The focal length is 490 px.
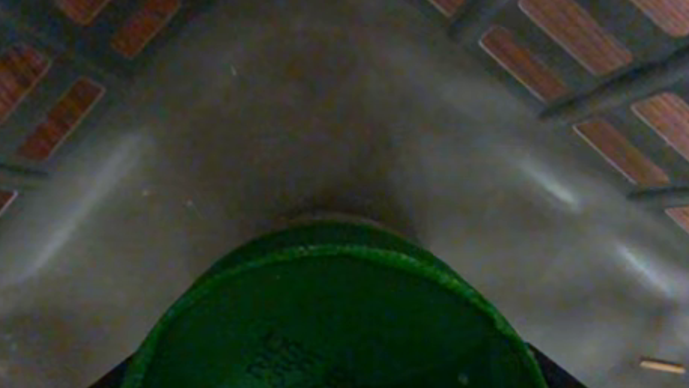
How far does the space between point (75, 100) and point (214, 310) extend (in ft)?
0.28

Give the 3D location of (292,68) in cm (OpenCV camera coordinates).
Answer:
(-1.6, -3.8, 14.8)

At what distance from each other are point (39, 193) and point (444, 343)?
0.408 feet

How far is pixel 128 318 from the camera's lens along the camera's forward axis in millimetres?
147

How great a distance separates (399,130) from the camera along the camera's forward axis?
149mm

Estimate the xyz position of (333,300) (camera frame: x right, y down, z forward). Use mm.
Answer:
(-2, 16, 75)

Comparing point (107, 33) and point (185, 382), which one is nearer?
point (185, 382)

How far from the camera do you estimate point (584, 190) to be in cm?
14.8

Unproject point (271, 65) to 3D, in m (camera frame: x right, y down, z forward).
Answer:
(-0.022, -0.039, 0.148)

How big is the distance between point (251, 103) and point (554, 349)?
121mm

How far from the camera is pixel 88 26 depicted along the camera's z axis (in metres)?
0.12

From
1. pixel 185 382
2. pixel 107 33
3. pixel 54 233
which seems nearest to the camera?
pixel 185 382

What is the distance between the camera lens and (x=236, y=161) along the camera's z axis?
14.8 centimetres

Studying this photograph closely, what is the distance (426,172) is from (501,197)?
2.5 centimetres

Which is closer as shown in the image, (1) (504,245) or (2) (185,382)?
(2) (185,382)

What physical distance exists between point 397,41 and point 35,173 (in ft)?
0.36

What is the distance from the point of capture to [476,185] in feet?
0.49

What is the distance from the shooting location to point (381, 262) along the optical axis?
7.6cm

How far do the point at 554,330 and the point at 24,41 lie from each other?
6.35 inches

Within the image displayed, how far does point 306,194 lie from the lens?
14.9 cm

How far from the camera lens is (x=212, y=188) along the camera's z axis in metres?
0.15

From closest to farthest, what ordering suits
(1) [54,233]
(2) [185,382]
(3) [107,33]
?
1. (2) [185,382]
2. (3) [107,33]
3. (1) [54,233]
